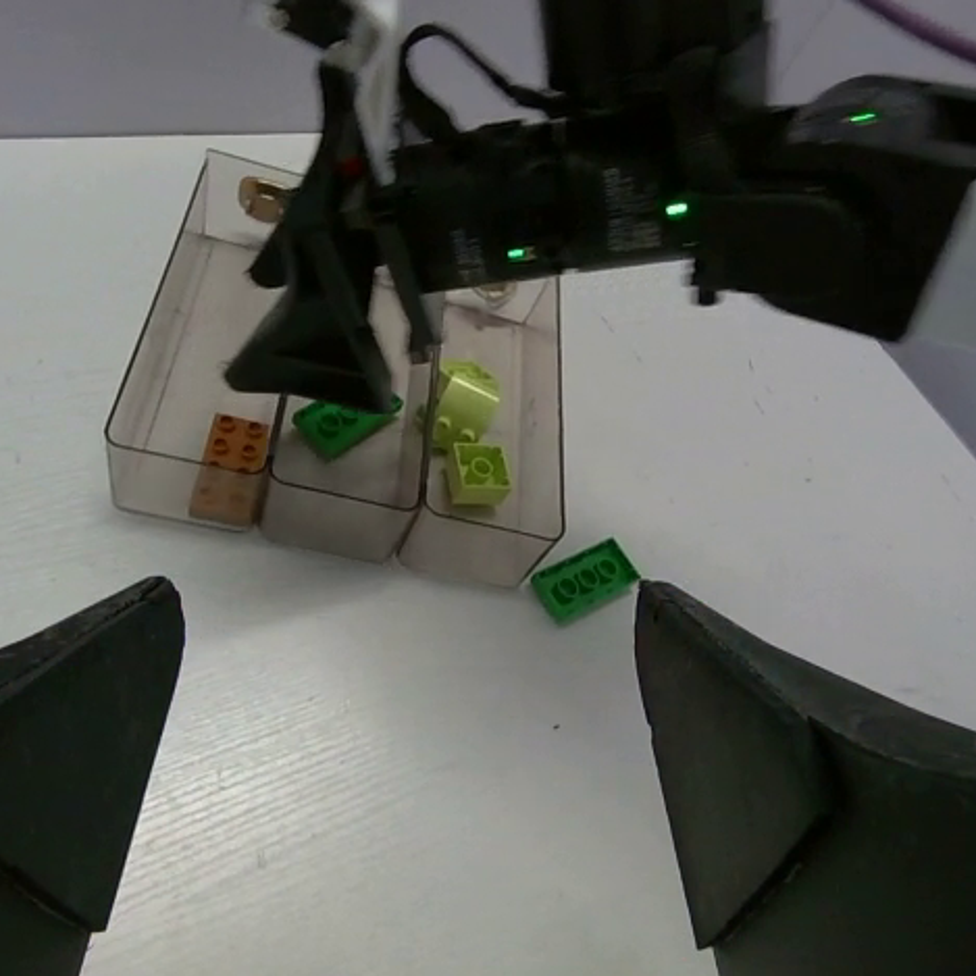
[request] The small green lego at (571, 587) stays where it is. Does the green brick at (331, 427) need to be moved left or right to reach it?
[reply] right
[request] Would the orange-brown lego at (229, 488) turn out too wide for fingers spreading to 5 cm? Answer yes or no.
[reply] no
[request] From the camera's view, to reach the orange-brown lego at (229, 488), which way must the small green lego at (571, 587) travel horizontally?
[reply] left
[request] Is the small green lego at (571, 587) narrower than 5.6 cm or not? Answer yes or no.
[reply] yes
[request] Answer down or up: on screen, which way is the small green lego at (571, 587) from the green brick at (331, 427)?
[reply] down
